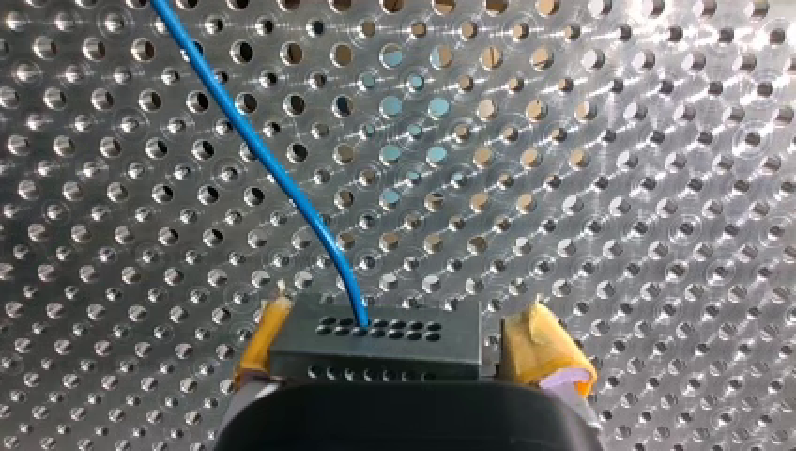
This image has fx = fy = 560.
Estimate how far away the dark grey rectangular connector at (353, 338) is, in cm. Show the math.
True size ≈ 4.0 cm
Opposite edges: (279, 336), (480, 344)
Apparent size = sqrt((480 - 279)^2 + (344 - 336)^2) = 201 px
Distance from the camera = focal length * true size / apparent size = 560 * 4.0 / 201 = 11.1 cm
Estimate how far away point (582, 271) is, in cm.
26.2
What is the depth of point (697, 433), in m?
0.295
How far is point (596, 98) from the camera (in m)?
0.234
